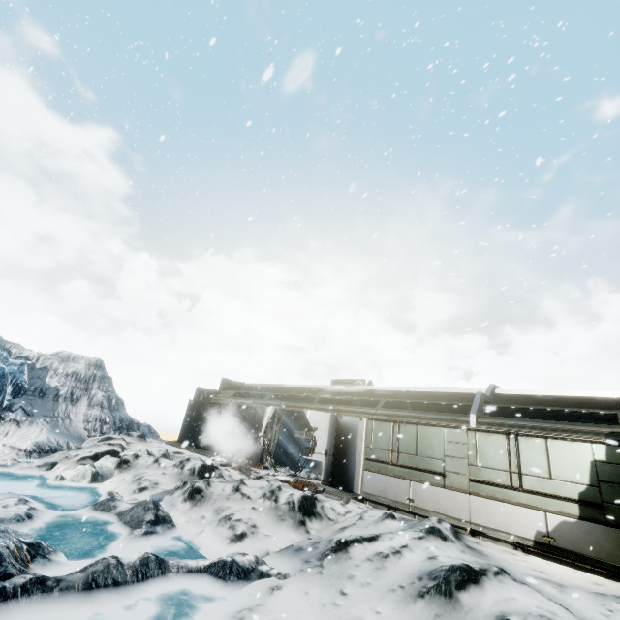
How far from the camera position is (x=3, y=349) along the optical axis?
2114 centimetres

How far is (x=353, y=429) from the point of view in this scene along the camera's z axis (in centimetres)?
1249

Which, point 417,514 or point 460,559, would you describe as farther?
point 417,514

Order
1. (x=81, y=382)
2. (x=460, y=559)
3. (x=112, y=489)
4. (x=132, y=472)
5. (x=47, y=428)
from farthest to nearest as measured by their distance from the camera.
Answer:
(x=81, y=382)
(x=47, y=428)
(x=132, y=472)
(x=112, y=489)
(x=460, y=559)

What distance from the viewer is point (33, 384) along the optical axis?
1927 cm

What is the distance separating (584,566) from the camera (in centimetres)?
712

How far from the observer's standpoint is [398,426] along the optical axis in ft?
36.6

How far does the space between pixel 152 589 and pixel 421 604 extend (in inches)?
186

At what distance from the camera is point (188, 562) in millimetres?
6344

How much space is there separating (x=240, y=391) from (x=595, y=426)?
16.9 meters

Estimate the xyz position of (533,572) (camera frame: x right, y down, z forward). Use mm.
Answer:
(4761, 5587, 6609)

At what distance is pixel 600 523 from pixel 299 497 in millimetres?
7375

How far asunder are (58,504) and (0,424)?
31.6 feet

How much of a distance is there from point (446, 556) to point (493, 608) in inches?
57.1

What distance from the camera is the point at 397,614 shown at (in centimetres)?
511

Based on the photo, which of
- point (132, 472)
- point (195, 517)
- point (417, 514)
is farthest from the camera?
point (132, 472)

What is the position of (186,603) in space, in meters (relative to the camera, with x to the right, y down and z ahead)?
(-2.23, 5.29, 5.59)

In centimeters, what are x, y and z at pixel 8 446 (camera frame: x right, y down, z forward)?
(-1335, 602, 1371)

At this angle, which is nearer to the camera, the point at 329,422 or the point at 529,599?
the point at 529,599

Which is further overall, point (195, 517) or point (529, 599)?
point (195, 517)

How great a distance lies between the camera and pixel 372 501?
35.4 ft

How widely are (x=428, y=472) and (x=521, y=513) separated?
2.53m

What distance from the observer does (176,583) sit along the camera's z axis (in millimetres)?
5852
